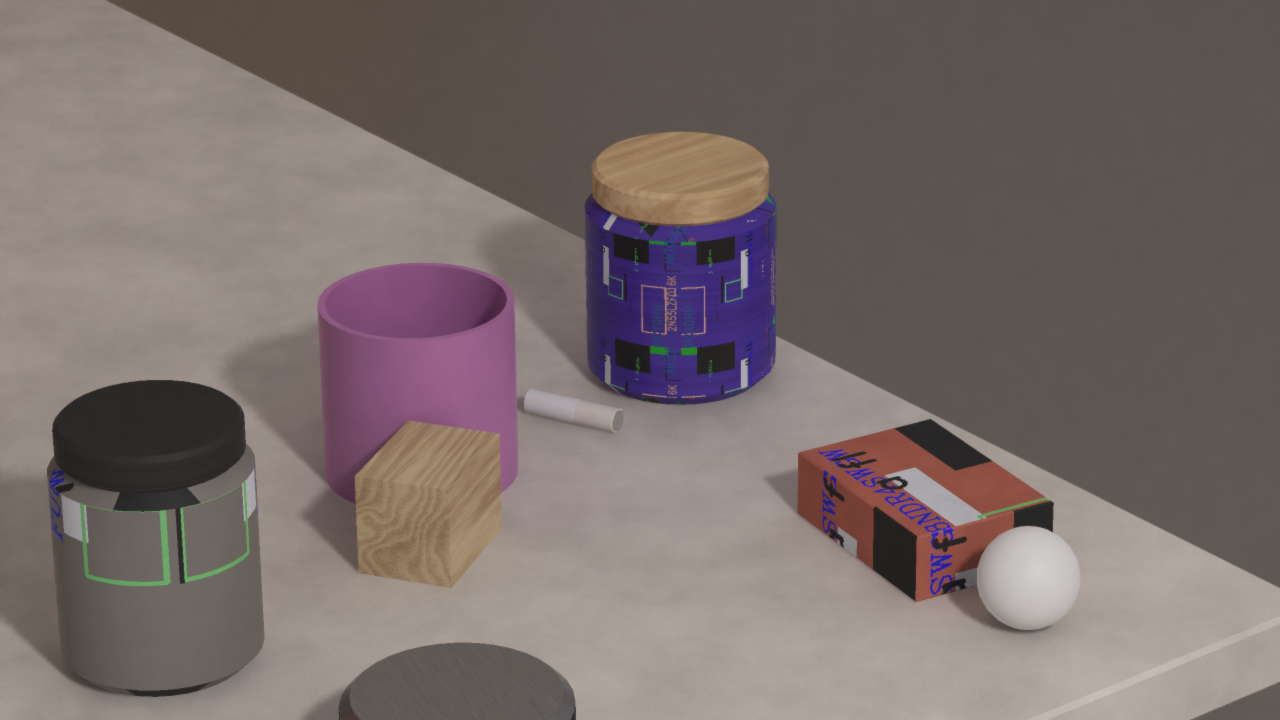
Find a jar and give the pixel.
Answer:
[680, 268]

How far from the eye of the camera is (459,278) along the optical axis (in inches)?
69.20

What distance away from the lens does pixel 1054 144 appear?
4.002 meters

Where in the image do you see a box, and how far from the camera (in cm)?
(915,504), 165.9 cm

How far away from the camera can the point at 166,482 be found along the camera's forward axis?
1543 millimetres

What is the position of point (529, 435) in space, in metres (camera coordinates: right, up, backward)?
(-0.047, -0.032, -1.788)

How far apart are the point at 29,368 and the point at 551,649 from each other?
355mm

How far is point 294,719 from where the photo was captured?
156.5 cm

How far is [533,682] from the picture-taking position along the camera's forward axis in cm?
151.6

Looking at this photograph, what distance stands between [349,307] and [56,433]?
8.65 inches

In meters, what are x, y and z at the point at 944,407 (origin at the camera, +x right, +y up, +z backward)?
(0.251, -0.039, -3.465)

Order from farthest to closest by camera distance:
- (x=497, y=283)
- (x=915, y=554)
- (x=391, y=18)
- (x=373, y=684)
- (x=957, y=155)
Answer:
(x=391, y=18) > (x=957, y=155) > (x=497, y=283) > (x=915, y=554) > (x=373, y=684)

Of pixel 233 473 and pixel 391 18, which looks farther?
pixel 391 18

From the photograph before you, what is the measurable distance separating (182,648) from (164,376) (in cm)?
29.8

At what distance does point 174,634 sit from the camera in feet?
5.135

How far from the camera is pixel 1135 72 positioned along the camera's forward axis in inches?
164.48

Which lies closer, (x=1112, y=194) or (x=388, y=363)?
(x=388, y=363)

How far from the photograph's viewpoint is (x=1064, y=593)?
1.605 m

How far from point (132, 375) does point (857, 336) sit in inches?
70.76
